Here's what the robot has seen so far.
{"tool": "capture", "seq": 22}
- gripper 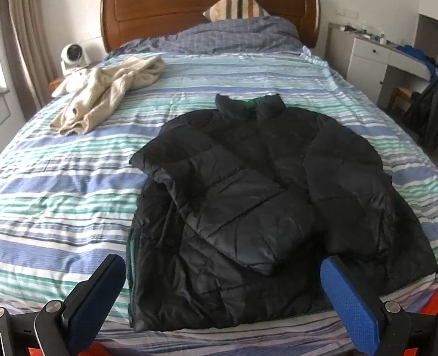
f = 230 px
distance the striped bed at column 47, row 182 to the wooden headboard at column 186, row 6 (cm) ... 166.8
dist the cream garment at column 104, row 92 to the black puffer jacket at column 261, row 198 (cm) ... 73.1
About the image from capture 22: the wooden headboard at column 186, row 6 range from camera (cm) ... 139.4
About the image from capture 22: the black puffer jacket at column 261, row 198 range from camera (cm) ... 32.0
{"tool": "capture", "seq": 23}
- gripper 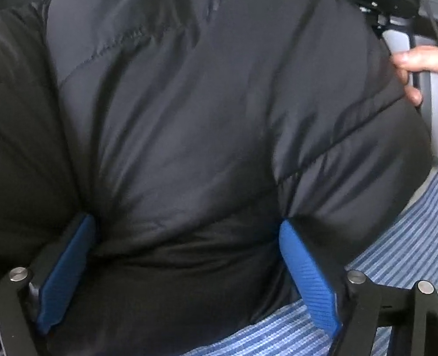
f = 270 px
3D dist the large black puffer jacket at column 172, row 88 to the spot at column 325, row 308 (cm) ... 9.8
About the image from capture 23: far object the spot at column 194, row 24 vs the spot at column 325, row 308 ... spot at column 194, row 24
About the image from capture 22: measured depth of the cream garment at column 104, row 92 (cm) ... 73.7
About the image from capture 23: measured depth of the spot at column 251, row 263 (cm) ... 10.8
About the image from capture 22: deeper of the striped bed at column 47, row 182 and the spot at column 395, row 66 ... spot at column 395, row 66
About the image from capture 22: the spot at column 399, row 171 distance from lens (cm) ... 48.7
